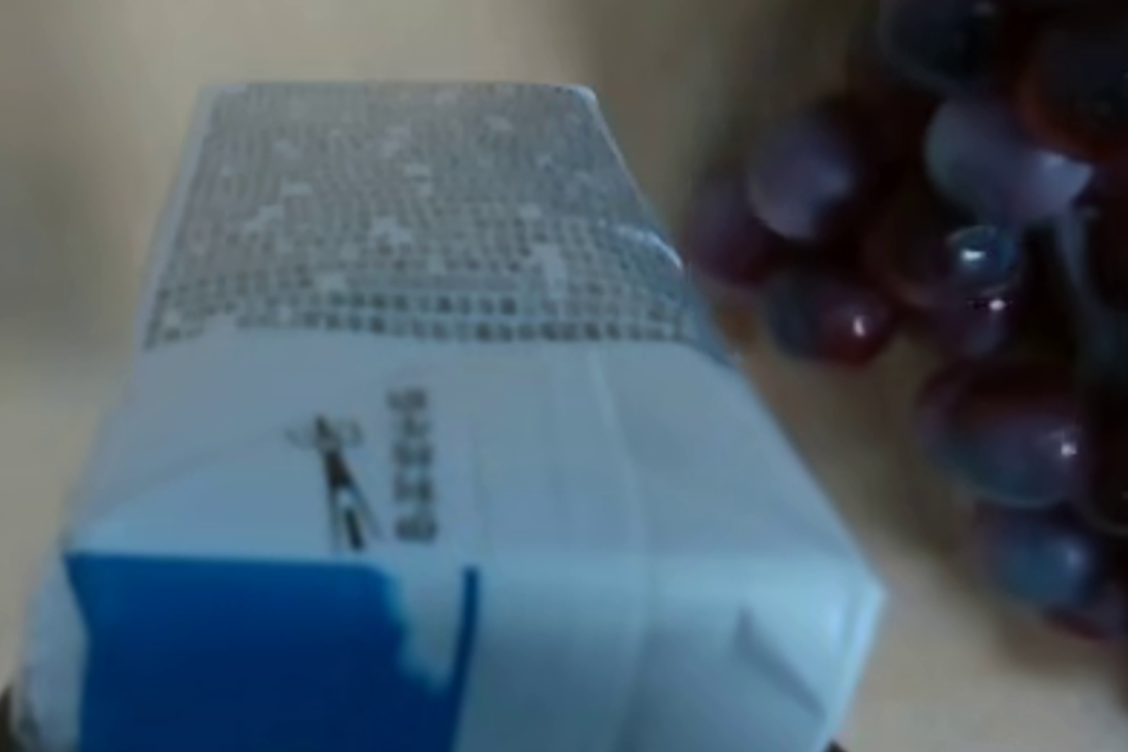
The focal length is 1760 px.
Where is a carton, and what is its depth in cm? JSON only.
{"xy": [449, 626], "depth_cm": 7.5}
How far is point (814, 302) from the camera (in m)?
0.241
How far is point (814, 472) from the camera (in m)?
0.279
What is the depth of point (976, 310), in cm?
22.9
